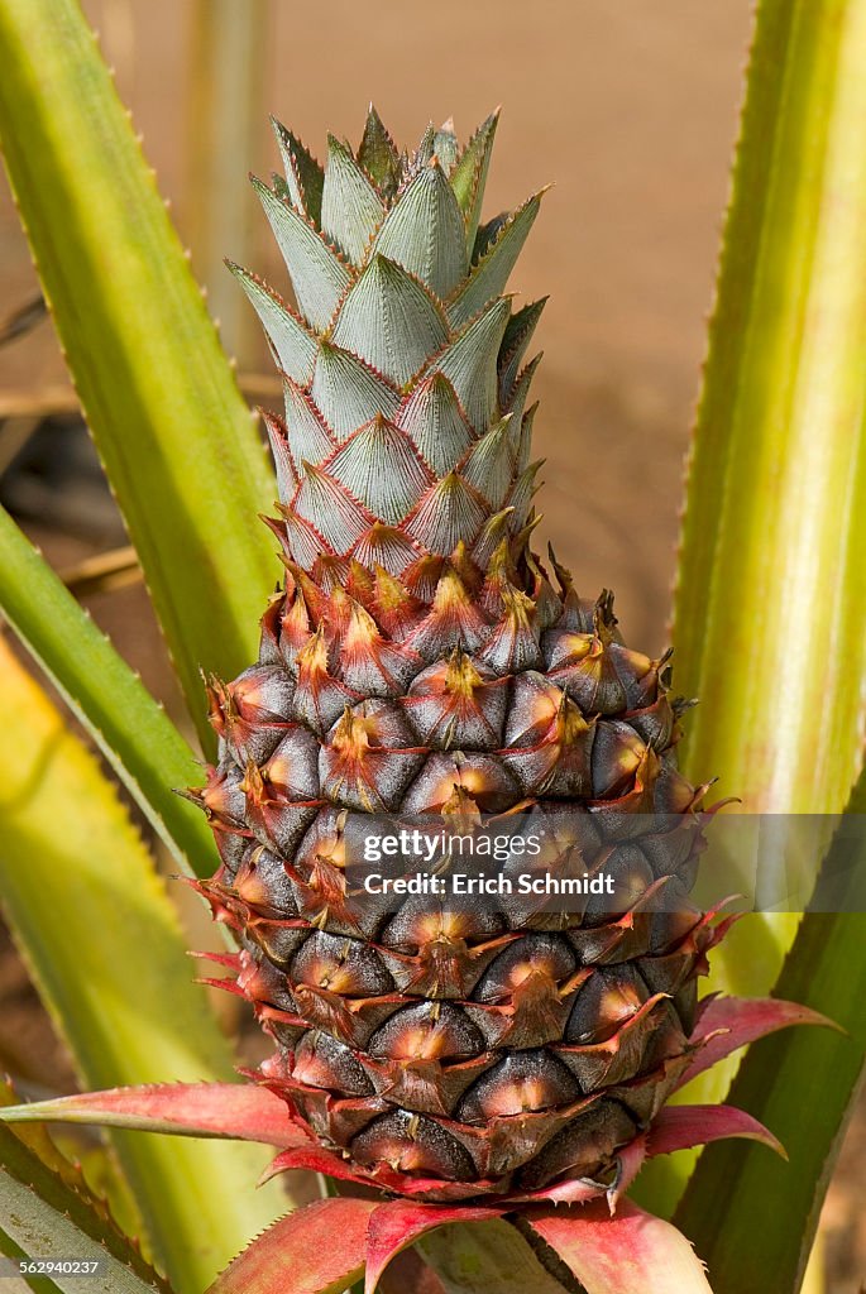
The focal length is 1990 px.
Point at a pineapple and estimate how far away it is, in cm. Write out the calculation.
Location: (443, 714)
Edge pixels: (373, 116), (497, 1188)
Span in pixels = sqrt((497 - 373)^2 + (1188 - 116)^2) = 1079 px
Actual span ≈ 24.3 cm
Depth = focal length * actual span / span in pixels = 1990 * 24.3 / 1079 = 44.8 cm
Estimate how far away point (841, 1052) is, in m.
0.505
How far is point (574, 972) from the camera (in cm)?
44.6
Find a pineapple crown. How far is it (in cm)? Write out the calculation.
Location: (396, 353)
Edge pixels: (373, 108), (408, 566)
Span in pixels = sqrt((408 - 373)^2 + (566 - 108)^2) = 459 px
Actual span ≈ 10.4 cm
Depth = focal length * actual span / span in pixels = 1990 * 10.4 / 459 = 45.1 cm
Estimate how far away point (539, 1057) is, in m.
0.444
